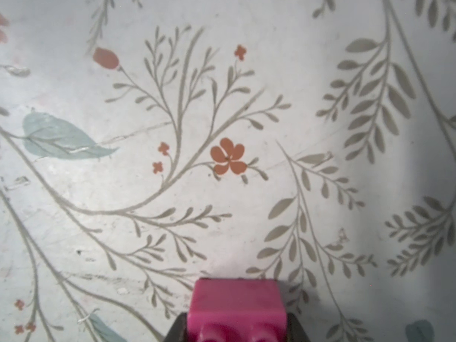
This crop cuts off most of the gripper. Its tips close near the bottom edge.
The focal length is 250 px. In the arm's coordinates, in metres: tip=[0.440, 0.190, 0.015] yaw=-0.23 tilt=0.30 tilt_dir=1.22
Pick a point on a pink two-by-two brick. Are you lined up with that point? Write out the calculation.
Pink two-by-two brick: pixel (237, 338)
Where the gripper would land: (240, 329)
Gap right in the picture ≈ -0.001 m
Gap up in the picture ≈ 0.008 m (measured in the arm's xy plane; from this camera angle, the point appears below the landing spot)
Picture right, in the arm's axes = (cos(yaw), sin(yaw)) = (cos(-0.23), sin(-0.23)) = (0.974, -0.228)
Picture up, in the arm's axes = (-sin(yaw), cos(yaw)) = (0.228, 0.974)
Move = gap right × picture right + gap up × picture up = -0.001 × (0.974, -0.228) + 0.008 × (0.228, 0.974) = (0.001, 0.008) m
New position = tip + move = (0.440, 0.190) + (0.001, 0.008) = (0.441, 0.198) m
Length of the move = √(0.001² + 0.008²) = 0.008 m
Lined up (within 0.02 m)? 0.008 < 0.02, so yes
